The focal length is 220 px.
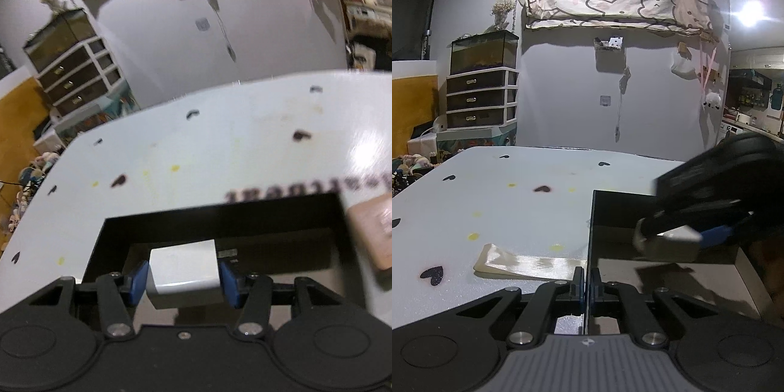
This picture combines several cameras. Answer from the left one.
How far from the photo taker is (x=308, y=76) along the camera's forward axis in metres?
0.40

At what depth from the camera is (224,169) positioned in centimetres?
28.6

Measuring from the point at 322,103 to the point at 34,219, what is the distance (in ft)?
1.97

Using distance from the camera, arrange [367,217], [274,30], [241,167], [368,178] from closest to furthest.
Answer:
[367,217] → [368,178] → [241,167] → [274,30]

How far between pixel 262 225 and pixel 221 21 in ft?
3.26

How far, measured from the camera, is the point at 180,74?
3.227 feet

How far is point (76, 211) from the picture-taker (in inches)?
13.35

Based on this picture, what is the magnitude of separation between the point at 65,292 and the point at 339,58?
1.23 meters

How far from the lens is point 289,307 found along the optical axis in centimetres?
14.8

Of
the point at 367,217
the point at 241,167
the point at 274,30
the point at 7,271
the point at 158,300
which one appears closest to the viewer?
the point at 158,300

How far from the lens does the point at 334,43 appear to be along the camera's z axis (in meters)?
0.71

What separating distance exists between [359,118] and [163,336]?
1.250 feet

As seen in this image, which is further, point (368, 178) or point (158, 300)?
point (368, 178)

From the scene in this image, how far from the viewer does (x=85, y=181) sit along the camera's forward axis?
1.306ft

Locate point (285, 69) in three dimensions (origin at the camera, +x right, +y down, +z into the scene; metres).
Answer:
(0.425, -0.601, 0.876)

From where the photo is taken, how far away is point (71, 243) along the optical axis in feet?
0.95

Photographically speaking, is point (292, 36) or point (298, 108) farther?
point (292, 36)

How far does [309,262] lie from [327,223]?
38mm

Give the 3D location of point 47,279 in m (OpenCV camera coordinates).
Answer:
(-0.216, 0.118, 0.257)

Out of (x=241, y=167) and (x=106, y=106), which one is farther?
(x=106, y=106)

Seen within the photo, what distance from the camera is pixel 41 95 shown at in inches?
40.51

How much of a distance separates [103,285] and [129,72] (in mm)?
1172

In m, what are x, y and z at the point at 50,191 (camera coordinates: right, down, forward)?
(-0.329, -0.014, 0.433)
